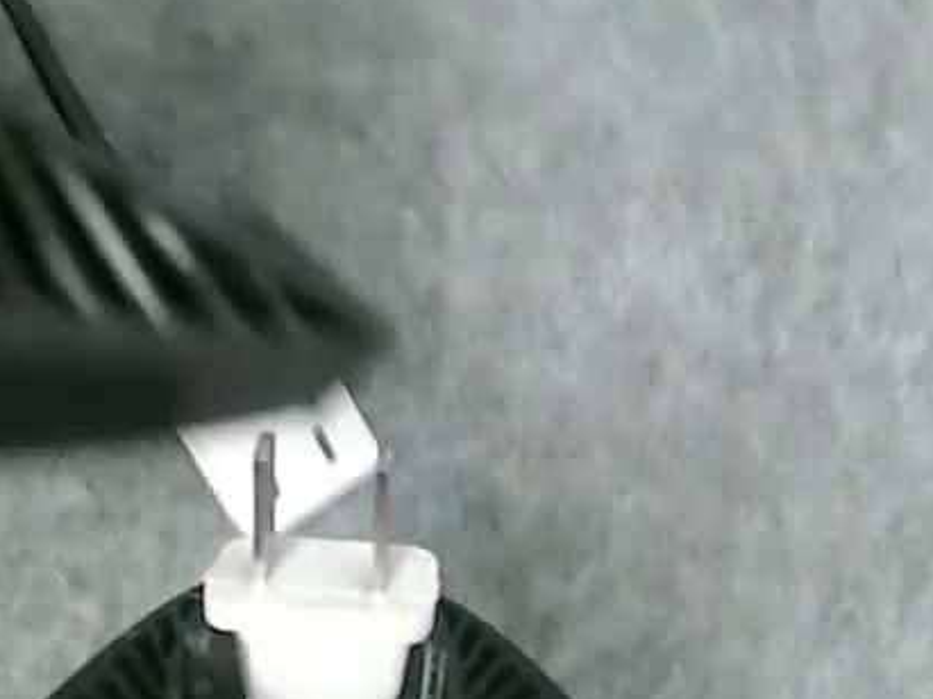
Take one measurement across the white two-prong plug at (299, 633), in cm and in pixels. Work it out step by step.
Physical size ~ 2.4 cm
Edge pixels: (205, 600), (402, 669)
Size in the image = sqrt((402 - 205)**2 + (669 - 600)**2) = 209 px
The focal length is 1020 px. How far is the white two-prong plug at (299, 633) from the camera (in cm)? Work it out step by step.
Depth = focal length * physical size / size in the image = 1020 * 2.4 / 209 = 11.7 cm
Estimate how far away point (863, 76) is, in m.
0.223
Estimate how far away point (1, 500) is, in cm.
19.0
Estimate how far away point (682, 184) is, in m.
0.216
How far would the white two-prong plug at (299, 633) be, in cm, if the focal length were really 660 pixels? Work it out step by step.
Depth = focal length * physical size / size in the image = 660 * 2.4 / 209 = 7.6 cm
